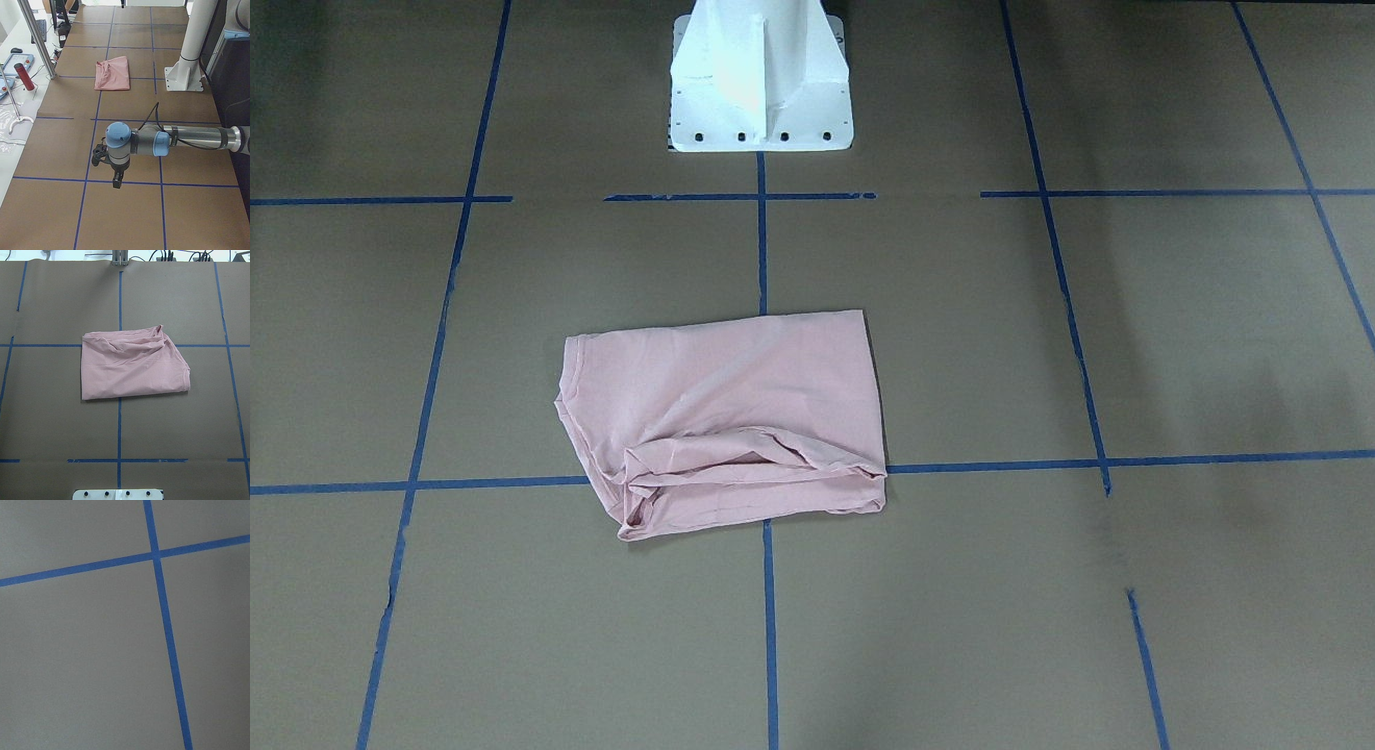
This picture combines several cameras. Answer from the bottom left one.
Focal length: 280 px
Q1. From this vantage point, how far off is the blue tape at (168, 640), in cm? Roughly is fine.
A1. ~35 cm.

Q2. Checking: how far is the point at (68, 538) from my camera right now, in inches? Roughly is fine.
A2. ~14 in.

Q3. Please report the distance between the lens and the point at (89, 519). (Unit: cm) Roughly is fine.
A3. ~36 cm.

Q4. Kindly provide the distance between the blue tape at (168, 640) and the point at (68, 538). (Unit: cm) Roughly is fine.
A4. ~18 cm.

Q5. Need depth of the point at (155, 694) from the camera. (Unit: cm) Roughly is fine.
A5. ~35 cm.

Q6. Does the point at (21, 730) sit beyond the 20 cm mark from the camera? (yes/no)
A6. Yes.

